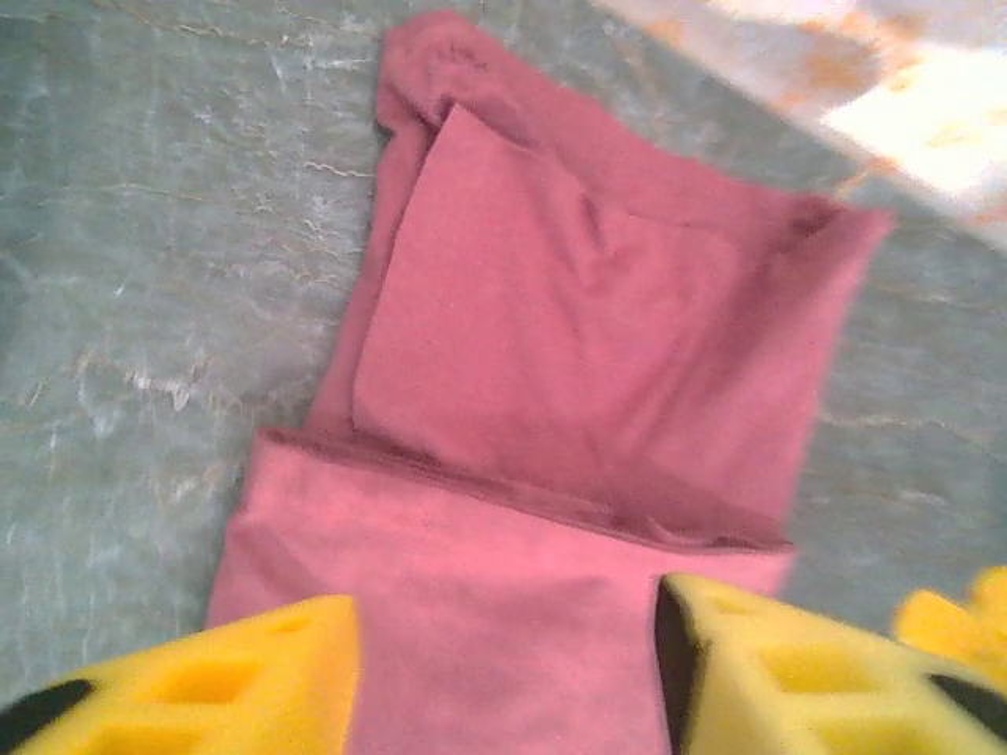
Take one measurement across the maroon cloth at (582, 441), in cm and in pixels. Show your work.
Real size ~ 19.0 cm
Endpoints: (333, 361), (787, 507)
Size in the image = sqrt((787 - 333)**2 + (507 - 361)**2) = 477 px
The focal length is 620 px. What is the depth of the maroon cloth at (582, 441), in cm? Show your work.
Depth = focal length * real size / size in the image = 620 * 19.0 / 477 = 24.7 cm
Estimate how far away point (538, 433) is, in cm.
24.4
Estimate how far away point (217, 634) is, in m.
0.07
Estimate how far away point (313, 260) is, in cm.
22.9
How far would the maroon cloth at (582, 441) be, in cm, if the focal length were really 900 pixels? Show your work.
Depth = focal length * real size / size in the image = 900 * 19.0 / 477 = 35.8 cm
